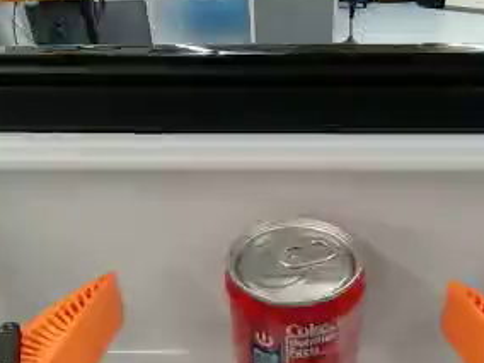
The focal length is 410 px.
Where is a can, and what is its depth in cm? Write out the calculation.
Location: (295, 282)
Endpoints: (232, 327), (358, 327)
Span in the image = 358 − 232 = 126 px
Actual span ≈ 4.9 cm
Distance = focal length × actual span / span in the image = 410 × 4.9 / 126 = 15.9 cm
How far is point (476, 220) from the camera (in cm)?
18.5
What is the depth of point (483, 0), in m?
7.293
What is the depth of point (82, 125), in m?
0.174
